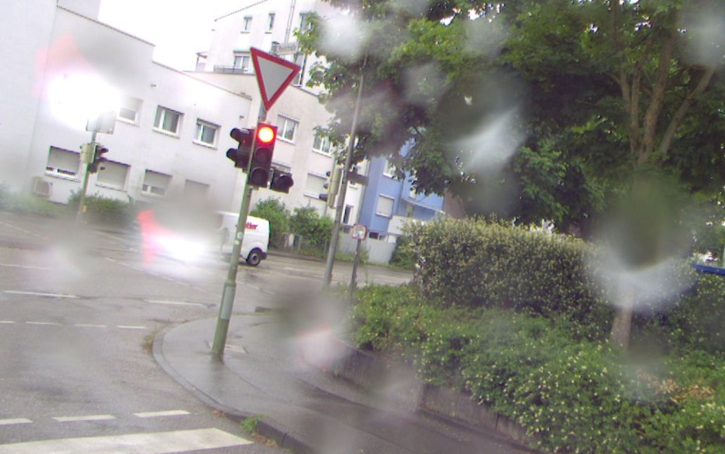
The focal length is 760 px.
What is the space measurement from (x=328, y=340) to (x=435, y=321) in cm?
177

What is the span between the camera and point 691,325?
26.0 feet

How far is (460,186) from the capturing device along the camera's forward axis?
16.2 metres

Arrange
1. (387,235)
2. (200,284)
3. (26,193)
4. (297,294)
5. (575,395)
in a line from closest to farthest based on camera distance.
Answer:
(575,395)
(200,284)
(297,294)
(26,193)
(387,235)

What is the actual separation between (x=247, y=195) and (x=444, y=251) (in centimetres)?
3481

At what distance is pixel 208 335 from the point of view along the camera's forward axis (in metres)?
12.1

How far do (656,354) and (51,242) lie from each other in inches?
799

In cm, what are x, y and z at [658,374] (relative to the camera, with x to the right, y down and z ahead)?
(281, 134, 695)

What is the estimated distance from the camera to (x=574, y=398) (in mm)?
6576

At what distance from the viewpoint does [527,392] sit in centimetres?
687

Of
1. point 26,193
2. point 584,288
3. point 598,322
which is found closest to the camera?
point 598,322

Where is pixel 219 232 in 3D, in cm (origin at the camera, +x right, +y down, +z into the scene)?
(-546, 19, 2978)

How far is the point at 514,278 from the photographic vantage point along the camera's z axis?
9.78 meters

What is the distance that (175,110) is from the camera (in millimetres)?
41487

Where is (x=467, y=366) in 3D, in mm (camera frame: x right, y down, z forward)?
(1111, 1403, 7812)

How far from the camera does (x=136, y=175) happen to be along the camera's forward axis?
40.1 meters

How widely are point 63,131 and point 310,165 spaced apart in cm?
1577

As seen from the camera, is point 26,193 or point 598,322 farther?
point 26,193

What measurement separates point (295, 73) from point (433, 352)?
14.7 ft

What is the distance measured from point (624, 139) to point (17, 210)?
28.8 meters

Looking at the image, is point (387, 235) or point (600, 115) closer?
point (600, 115)

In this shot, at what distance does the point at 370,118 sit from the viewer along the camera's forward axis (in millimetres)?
16217

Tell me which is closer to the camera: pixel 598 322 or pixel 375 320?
pixel 598 322
